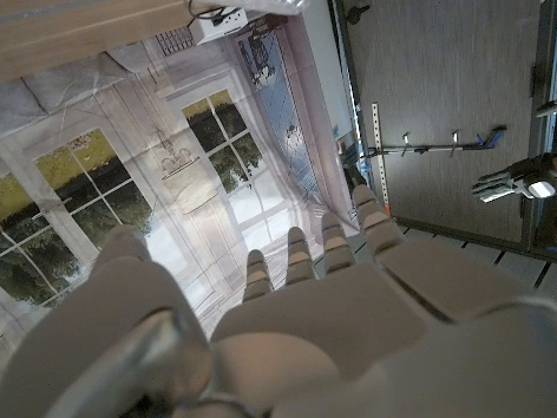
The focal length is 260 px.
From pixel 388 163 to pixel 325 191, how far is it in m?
1.20

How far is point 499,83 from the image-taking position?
1353 millimetres

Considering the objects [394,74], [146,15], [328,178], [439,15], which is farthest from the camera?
[394,74]

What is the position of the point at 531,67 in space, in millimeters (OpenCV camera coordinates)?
(1125, -577, 1250)

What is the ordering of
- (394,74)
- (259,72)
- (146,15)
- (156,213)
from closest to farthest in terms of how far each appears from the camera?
(146,15) < (156,213) < (259,72) < (394,74)

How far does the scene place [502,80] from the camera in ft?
4.41

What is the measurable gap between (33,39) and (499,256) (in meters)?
2.22

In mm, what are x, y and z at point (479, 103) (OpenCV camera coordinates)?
(1049, -506, 1447)

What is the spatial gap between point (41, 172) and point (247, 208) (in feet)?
1.62

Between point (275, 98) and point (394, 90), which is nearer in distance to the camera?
point (275, 98)

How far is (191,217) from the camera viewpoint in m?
0.71

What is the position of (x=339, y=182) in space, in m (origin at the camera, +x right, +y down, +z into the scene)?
(0.242, -0.097, 1.076)

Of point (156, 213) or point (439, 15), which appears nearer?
point (156, 213)

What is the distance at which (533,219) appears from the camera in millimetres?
1514

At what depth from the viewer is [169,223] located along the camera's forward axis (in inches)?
26.72

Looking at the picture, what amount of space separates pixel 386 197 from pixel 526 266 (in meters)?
0.91

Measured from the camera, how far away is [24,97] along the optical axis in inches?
20.54

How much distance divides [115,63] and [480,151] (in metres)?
1.78

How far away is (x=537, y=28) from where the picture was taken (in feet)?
3.88

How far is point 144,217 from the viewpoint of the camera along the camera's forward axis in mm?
634

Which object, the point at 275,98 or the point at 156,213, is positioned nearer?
the point at 156,213

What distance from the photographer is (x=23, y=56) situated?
0.43 metres

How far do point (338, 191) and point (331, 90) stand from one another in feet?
3.59
